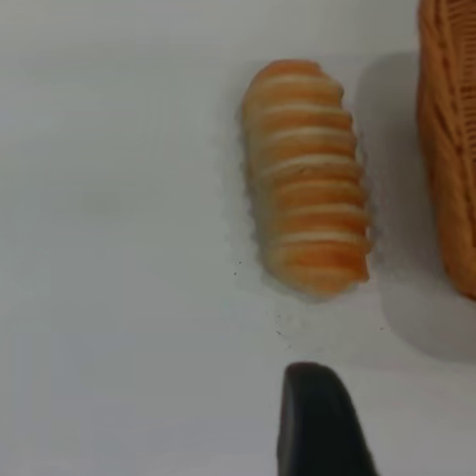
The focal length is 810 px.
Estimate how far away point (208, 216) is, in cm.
49.3
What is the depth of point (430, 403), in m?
0.46
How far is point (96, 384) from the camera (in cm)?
45.1
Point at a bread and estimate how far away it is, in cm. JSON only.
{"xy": [305, 172], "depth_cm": 46.1}
